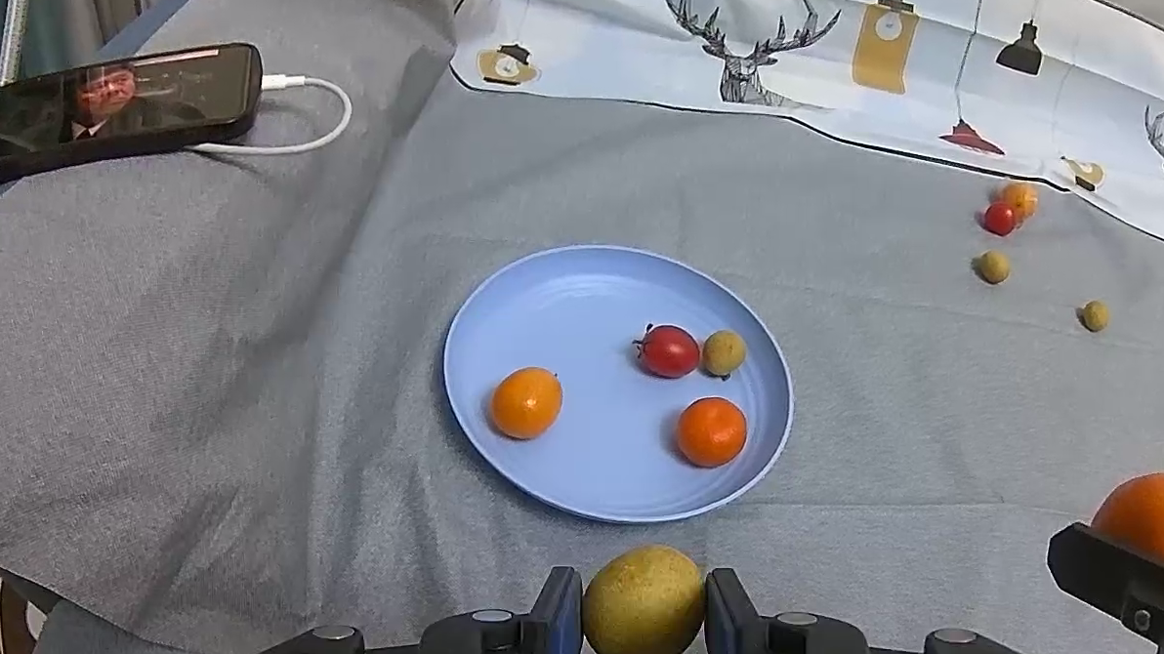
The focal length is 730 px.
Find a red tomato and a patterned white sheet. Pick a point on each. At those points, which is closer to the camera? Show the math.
Red tomato: at (669, 350), depth ~ 40.5 cm
Patterned white sheet: at (864, 31), depth ~ 65.7 cm
Comparison: 40.5 < 65.7
Closer: red tomato
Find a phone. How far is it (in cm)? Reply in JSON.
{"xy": [112, 109], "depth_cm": 24.0}
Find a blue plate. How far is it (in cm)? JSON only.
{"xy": [571, 305], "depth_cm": 43.3}
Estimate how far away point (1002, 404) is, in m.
0.463
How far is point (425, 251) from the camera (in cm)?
44.8
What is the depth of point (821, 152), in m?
0.603
